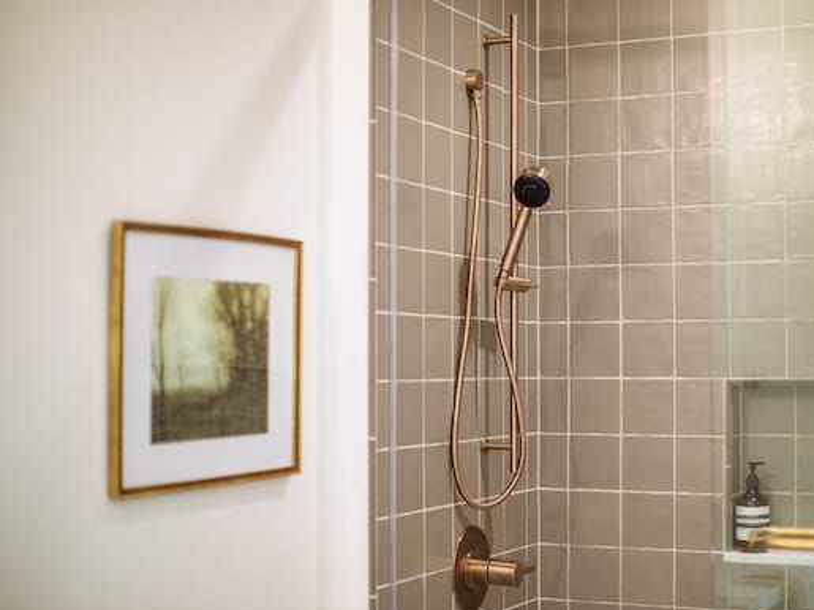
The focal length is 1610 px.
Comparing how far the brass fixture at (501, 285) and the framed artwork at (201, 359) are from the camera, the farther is the brass fixture.
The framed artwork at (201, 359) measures 0.42 m across.
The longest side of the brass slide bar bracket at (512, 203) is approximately 0.95 m.
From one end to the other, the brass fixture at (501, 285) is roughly 1.04 m.
